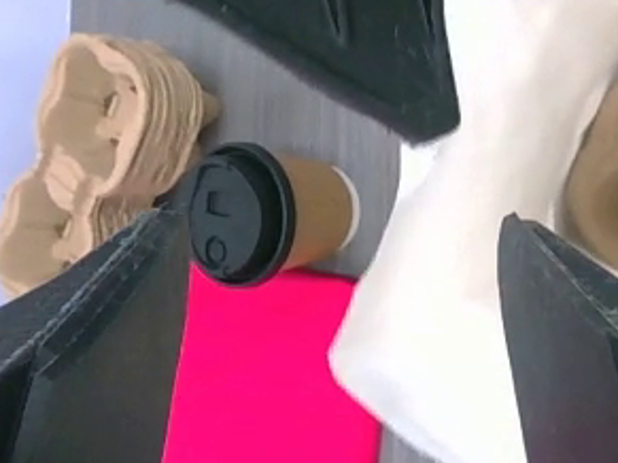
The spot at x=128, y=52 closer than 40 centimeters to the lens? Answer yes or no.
No.
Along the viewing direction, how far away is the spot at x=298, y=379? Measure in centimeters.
About 58.1 centimeters.
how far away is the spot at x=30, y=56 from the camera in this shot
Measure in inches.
The spot at x=30, y=56 sits about 29.3 inches away.
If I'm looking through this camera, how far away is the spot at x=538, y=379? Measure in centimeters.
Close to 12.0 centimeters.
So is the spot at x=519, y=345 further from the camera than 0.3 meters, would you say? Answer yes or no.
No.
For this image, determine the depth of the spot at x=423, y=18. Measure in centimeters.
17.7 centimeters from the camera.
